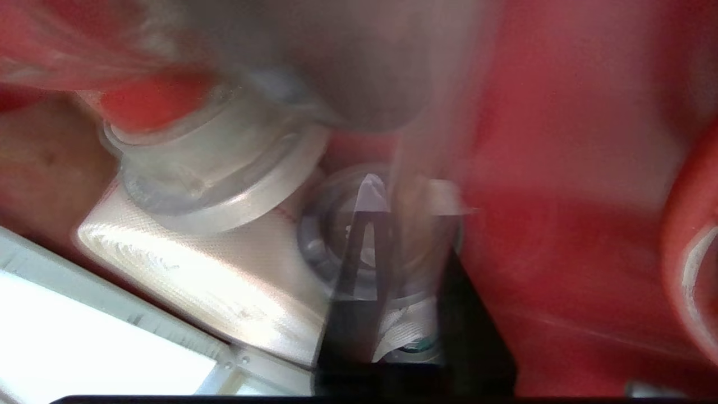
(1) Say whether point [77, 131] sits closer to the lens than point [571, 175] does.
Solution: No.
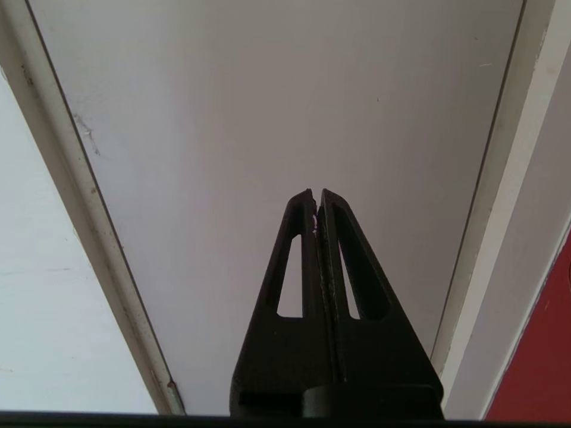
(2) Say whether point [422, 269] sits closer to the lens than point [138, 76] does.
Solution: No.
